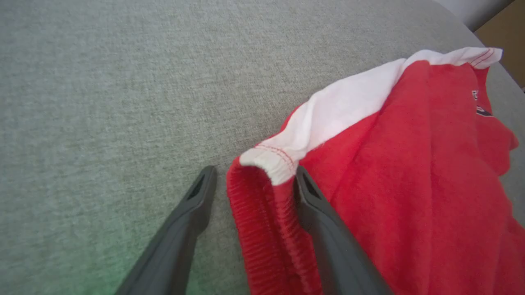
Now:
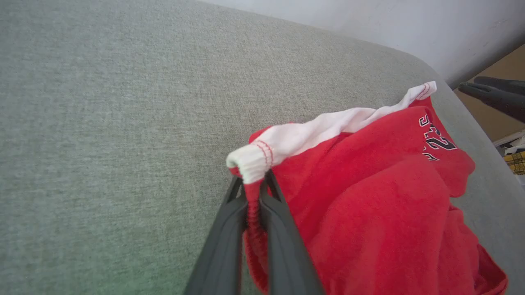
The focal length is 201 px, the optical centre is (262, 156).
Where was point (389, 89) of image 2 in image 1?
[399, 41]
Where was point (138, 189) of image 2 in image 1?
[41, 239]
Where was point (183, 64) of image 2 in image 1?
[108, 44]
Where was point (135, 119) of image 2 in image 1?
[36, 137]
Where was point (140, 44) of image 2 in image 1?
[49, 27]
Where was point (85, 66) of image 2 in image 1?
out of view
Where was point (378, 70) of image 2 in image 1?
[384, 17]
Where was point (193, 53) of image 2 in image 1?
[124, 26]
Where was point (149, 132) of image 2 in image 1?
[56, 152]
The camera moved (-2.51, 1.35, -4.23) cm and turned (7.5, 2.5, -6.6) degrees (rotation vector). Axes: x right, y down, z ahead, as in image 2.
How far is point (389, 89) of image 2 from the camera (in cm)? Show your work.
Match in image 1: (399, 41)
Lens distortion: too large to triangulate
Depth ~ 27.9 cm
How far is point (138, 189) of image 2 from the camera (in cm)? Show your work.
Match in image 1: (41, 239)
Lens distortion: too large to triangulate
Depth ~ 10.7 cm
